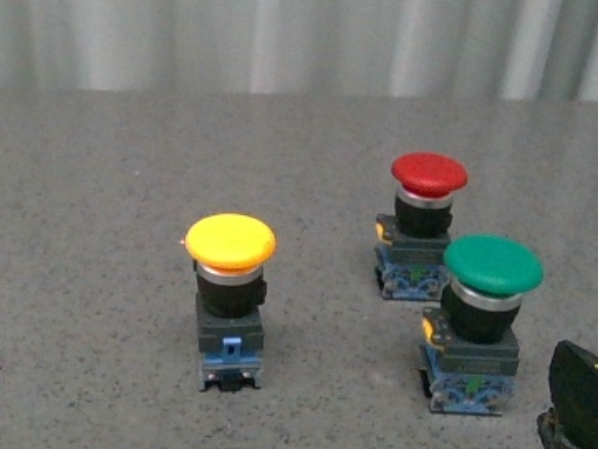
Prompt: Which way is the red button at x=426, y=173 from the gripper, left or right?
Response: Right.

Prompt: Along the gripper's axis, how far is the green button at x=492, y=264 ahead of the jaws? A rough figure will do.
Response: Close to 139 mm.

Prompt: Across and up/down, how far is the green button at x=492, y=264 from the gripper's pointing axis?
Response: Go 106 mm to the right and 78 mm down.

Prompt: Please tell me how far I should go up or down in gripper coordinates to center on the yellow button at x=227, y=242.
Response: The gripper should go 83 mm down.

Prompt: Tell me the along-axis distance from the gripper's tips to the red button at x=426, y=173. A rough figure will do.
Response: 229 mm from the fingertips.

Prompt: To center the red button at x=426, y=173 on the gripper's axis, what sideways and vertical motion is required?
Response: To center the red button at x=426, y=173 on the tool axis, the gripper moves 107 mm to the right and 82 mm down.

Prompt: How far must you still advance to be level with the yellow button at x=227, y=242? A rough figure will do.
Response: Estimated 163 mm.

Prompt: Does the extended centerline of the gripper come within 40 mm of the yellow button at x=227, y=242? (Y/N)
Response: N

